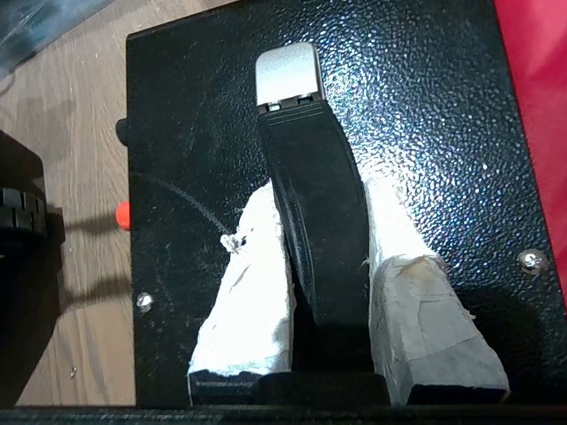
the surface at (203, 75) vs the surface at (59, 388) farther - the surface at (59, 388)
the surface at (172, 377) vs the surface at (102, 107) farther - the surface at (102, 107)
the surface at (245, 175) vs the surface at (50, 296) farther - the surface at (50, 296)
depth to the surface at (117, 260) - 488 mm
